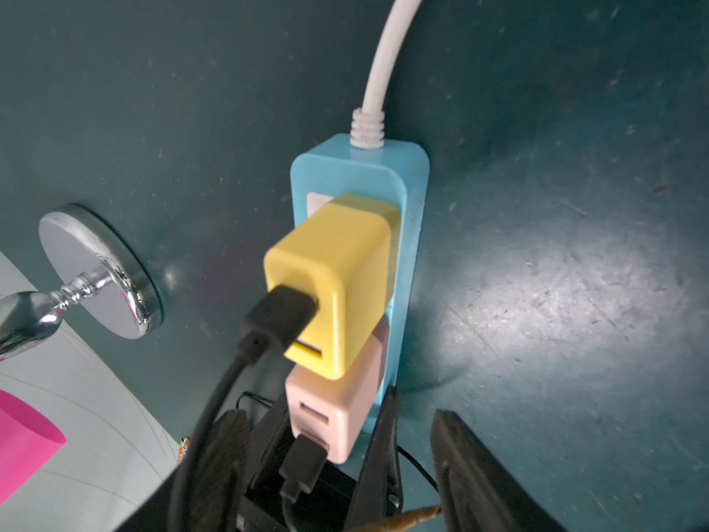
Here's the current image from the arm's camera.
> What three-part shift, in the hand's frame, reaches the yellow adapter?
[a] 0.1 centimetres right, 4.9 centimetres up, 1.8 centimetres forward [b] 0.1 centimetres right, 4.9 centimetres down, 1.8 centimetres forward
[a]
